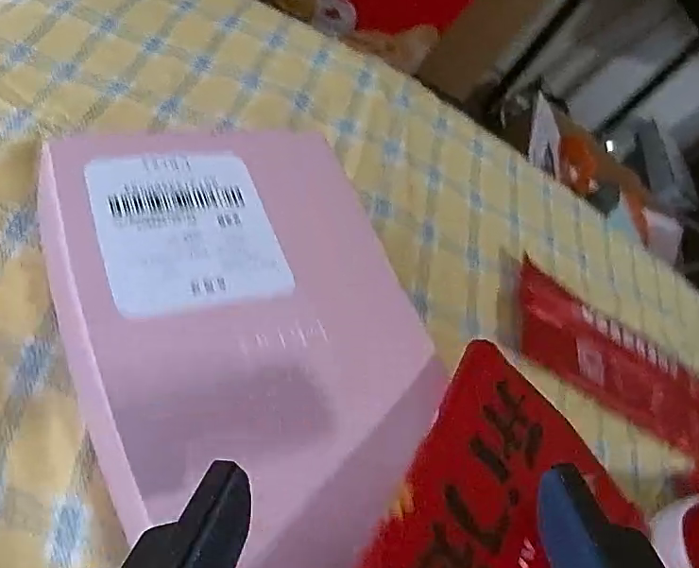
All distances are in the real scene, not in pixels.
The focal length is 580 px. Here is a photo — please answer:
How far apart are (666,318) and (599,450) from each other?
0.543 feet

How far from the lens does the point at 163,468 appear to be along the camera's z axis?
5.38 inches

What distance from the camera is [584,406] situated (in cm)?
28.6

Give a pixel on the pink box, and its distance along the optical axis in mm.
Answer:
(229,283), 176 mm

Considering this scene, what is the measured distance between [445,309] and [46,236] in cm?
17.9

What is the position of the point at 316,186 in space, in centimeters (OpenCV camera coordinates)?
(-1.3, -3.7, 21.9)

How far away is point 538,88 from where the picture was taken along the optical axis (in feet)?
3.480

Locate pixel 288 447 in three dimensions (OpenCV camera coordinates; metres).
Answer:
(-0.017, 0.045, 0.156)

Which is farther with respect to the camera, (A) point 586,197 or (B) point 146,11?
(A) point 586,197

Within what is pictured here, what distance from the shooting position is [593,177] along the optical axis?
759mm

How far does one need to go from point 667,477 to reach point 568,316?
0.115 metres

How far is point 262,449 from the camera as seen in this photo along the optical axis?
15.2 cm

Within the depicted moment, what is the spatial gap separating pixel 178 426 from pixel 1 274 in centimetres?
9.8

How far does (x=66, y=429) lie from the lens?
0.168 meters

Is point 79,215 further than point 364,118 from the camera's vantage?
No

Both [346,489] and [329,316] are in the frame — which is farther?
[329,316]

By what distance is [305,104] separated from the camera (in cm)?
30.8

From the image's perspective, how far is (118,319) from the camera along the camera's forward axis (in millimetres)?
152
